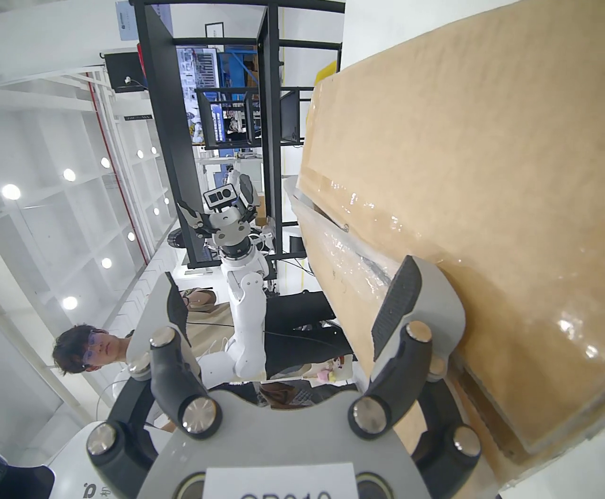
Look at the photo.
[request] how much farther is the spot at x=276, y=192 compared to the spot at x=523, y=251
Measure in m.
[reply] How much farther the spot at x=276, y=192 is than the spot at x=523, y=251 from the camera: 0.691 metres.
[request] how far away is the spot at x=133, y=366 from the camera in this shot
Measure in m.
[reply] The depth of the spot at x=133, y=366 is 0.070 metres.
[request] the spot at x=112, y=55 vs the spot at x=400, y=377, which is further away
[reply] Comparing the spot at x=112, y=55 with the spot at x=400, y=377, the object at greater depth is the spot at x=112, y=55.
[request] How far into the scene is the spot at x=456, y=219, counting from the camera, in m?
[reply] The camera is separated from the spot at x=456, y=219 by 0.085 metres.
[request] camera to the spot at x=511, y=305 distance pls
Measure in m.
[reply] In camera coordinates, the spot at x=511, y=305 has a depth of 0.067 metres.
